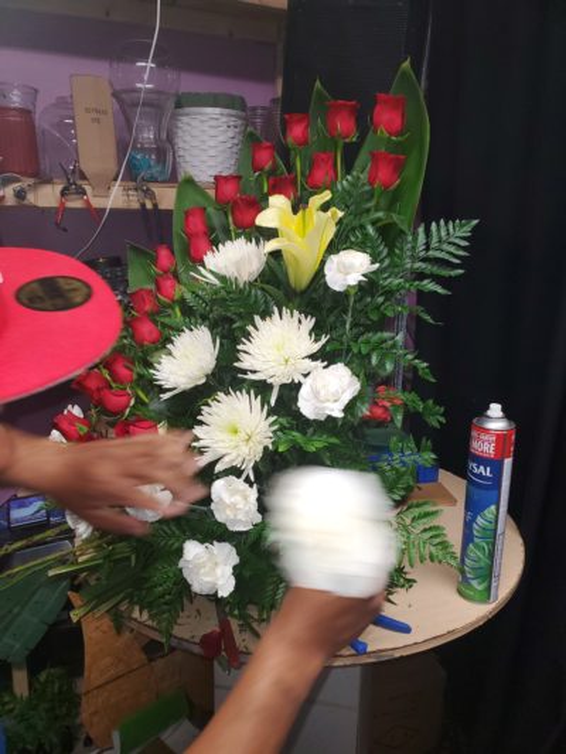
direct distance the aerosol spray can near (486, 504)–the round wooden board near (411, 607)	0.17 metres
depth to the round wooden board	1.22 metres
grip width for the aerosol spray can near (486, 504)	0.05 metres
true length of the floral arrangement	0.79 metres
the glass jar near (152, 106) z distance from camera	1.96 metres
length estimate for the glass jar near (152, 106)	0.31 metres
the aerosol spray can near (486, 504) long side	0.27 metres
